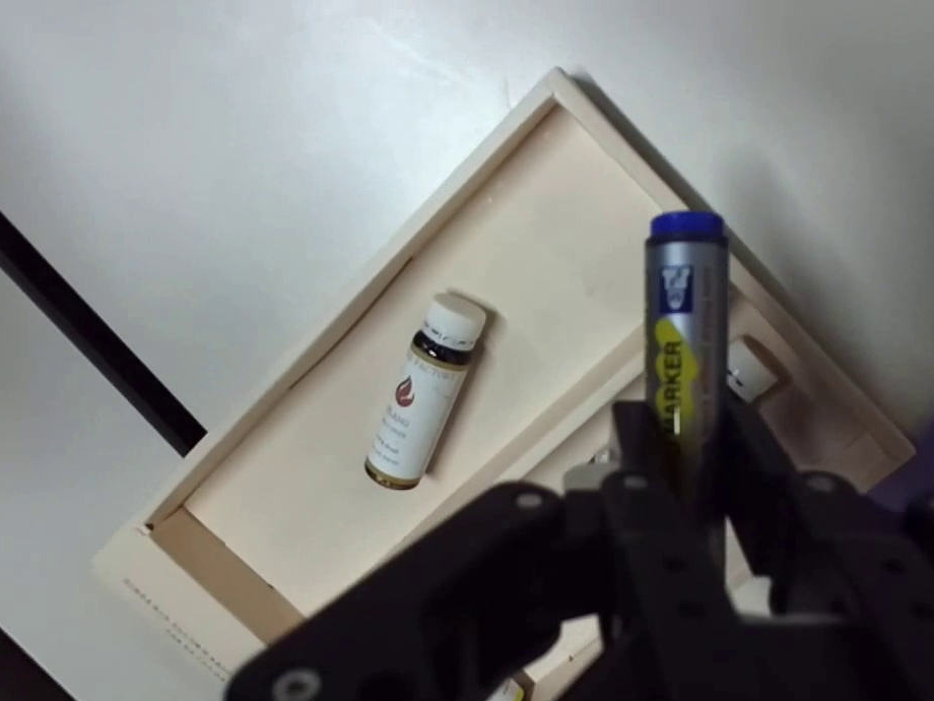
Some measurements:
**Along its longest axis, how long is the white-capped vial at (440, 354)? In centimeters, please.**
8.1 centimeters

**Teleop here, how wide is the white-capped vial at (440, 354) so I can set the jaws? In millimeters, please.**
22 millimeters

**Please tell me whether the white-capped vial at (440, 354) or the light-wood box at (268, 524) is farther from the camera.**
the light-wood box

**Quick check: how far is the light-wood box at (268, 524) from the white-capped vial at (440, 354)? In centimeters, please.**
12.8 centimeters

